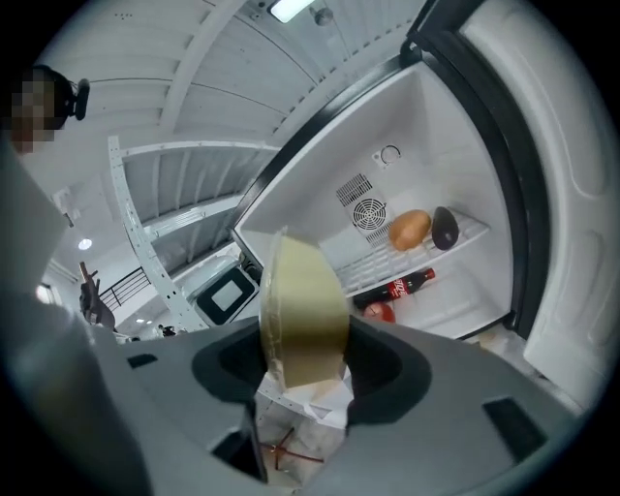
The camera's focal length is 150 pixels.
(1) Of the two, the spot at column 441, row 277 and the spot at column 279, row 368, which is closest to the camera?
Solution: the spot at column 279, row 368
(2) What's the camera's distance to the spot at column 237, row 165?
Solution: 1.003 m
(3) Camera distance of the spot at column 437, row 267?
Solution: 0.313 m
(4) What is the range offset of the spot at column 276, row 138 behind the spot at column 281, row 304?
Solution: 2.317 m
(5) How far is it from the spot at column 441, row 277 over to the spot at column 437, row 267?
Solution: 0.029 m
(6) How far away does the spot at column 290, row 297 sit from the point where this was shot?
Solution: 0.071 m
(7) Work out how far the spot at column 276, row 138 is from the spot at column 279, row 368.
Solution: 3.199 m
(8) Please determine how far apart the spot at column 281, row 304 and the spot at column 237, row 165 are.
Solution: 1.273 m
